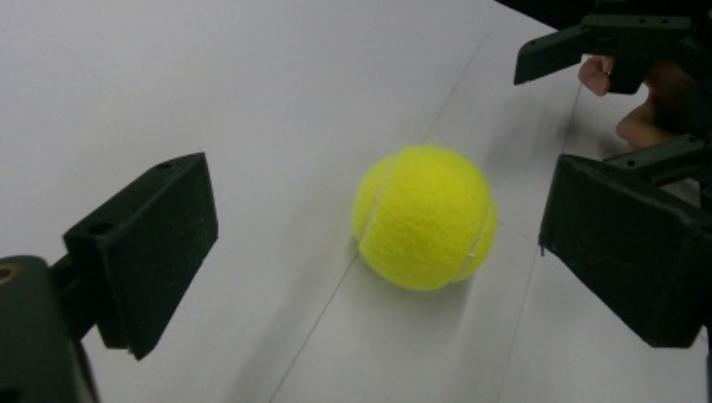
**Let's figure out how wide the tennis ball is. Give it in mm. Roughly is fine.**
61

